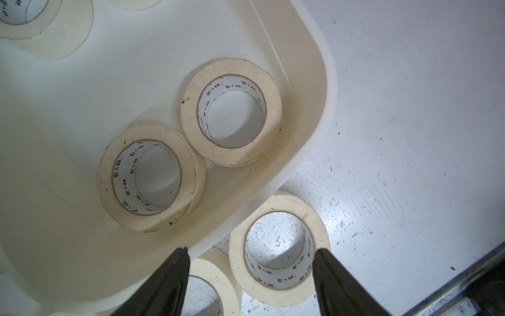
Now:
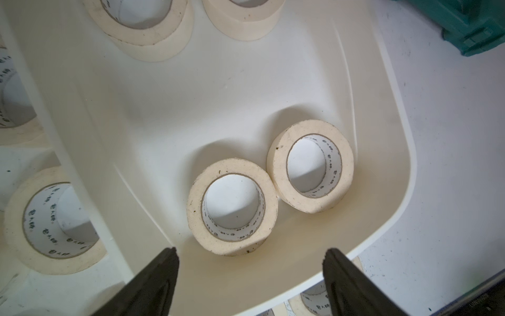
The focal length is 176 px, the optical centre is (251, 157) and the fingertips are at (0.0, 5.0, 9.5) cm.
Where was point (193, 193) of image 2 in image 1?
[102, 171]
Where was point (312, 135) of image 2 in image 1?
[225, 79]
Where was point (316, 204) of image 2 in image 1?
[240, 154]
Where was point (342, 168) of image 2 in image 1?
[266, 106]
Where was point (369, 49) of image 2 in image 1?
out of view
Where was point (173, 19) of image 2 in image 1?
[55, 3]
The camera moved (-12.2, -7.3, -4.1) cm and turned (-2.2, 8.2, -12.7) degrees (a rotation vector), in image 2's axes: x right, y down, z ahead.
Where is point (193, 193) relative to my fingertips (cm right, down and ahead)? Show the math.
In image 1: (102, 171)
Lens distortion: small
With the camera's turn undone = (102, 171) rotated by (2.2, -8.2, 12.7) degrees = (54, 125)
Disparity in x = 54 - 193 = -139 px
Pixels from centre = 54 - 251 = -197 px
Depth = (focal length * move right - pixels from centre * move ahead) / disparity = (176 * (-12.2) - (-197) * (-4.1)) / (-139) = (-2147.2 - 807.7) / (-139) = -2954.9 / (-139) = 21.3 cm
Right of the camera: about -7.1 cm
Down from the camera: about 4.1 cm
From the fingertips = (right, down, depth) - fingertips = (-7.1, 4.1, 21.3) - (0.0, 5.0, 9.5) = (-7.1, -0.9, 11.8) cm
Is that point where the fingertips would close? no
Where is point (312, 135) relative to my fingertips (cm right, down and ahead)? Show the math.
In image 1: (225, 79)
Lens distortion: small
With the camera's turn undone = (225, 79) rotated by (2.2, -8.2, 12.7) degrees = (218, 62)
Disparity in x = 218 - 312 = -94 px
Pixels from centre = 218 - 251 = -33 px
Depth = (focal length * move right - pixels from centre * move ahead) / disparity = (176 * (-12.2) - (-33) * (-4.1)) / (-94) = (-2147.2 - 135.3) / (-94) = -2282.5 / (-94) = 24.3 cm
Right of the camera: about 8.4 cm
Down from the camera: about -2.8 cm
From the fingertips = (right, down, depth) - fingertips = (8.4, -2.8, 24.3) - (0.0, 5.0, 9.5) = (8.4, -7.8, 14.8) cm
Is that point where the fingertips would close? no
